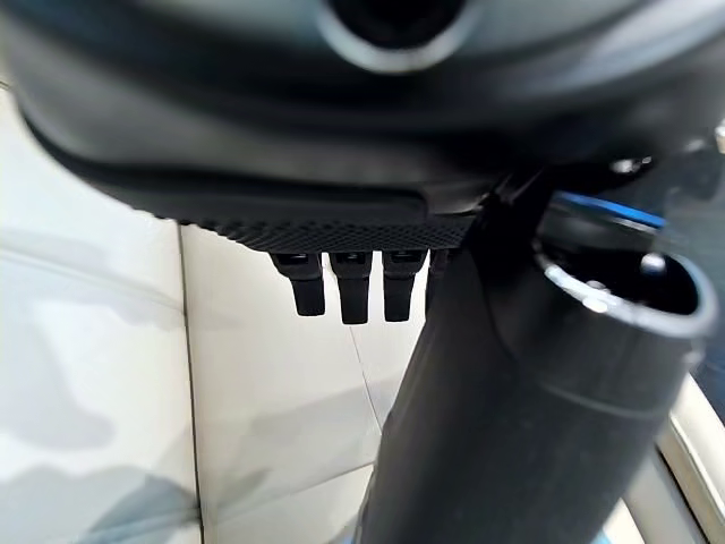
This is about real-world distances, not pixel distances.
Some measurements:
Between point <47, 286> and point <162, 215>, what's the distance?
25 centimetres
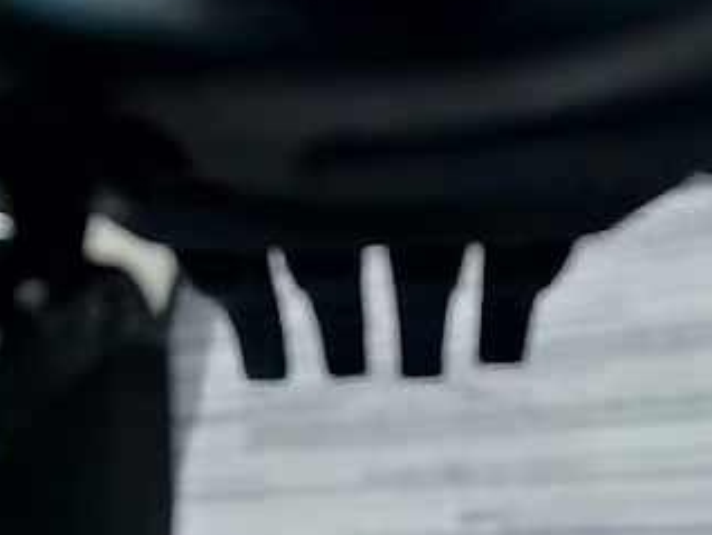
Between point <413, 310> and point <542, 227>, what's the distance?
5 centimetres
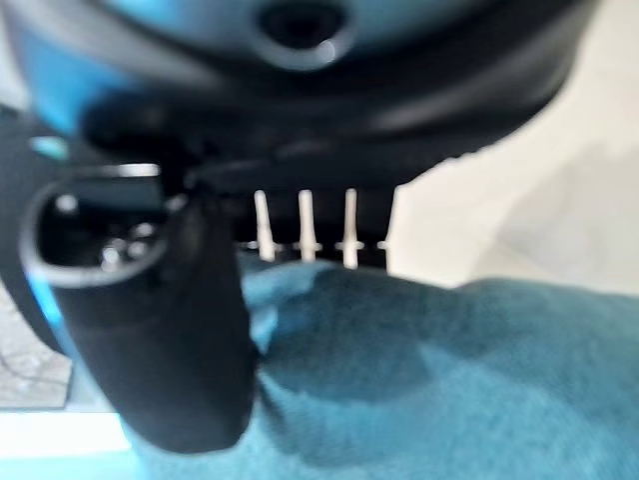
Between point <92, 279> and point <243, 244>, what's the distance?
7 centimetres
